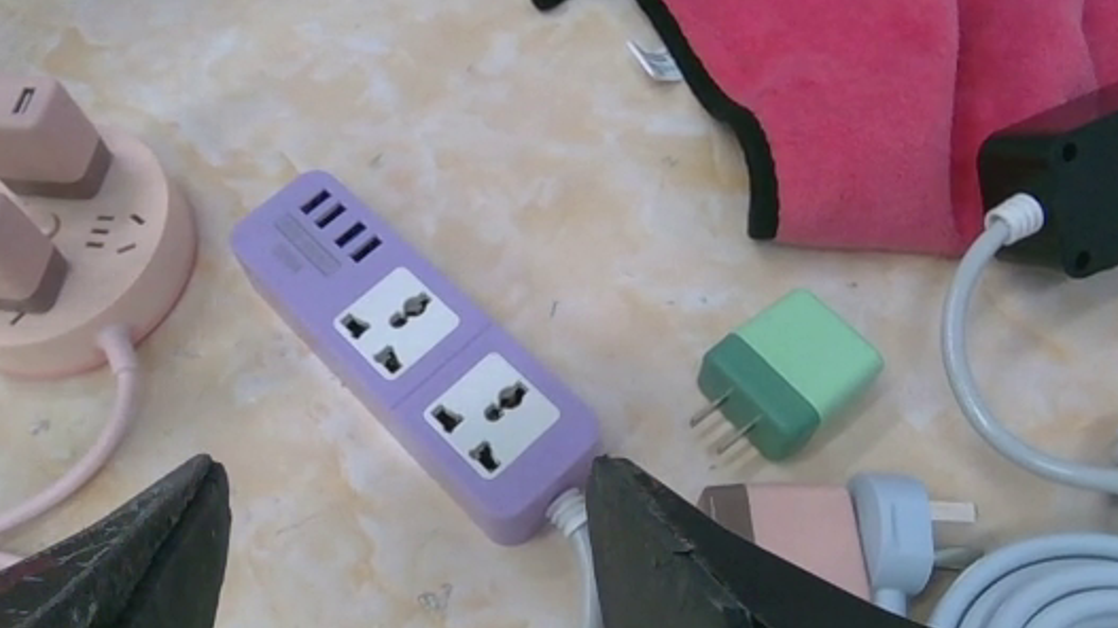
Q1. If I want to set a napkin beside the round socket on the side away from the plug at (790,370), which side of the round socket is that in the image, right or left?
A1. left

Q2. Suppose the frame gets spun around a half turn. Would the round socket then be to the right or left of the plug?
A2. right

